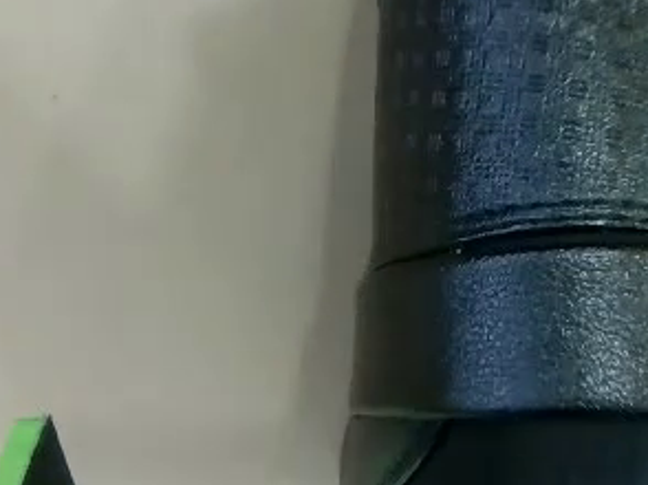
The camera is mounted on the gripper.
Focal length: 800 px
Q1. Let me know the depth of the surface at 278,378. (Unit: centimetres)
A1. 20.8 cm from the camera.

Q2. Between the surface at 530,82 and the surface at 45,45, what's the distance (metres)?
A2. I'd say 0.105 m.

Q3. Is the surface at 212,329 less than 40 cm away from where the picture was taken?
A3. Yes.

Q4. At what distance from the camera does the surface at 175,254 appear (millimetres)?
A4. Roughly 188 mm from the viewpoint.

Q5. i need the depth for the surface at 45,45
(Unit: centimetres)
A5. Somewhere near 16.2 cm.

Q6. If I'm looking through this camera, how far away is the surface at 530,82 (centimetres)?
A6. Close to 11.0 cm.

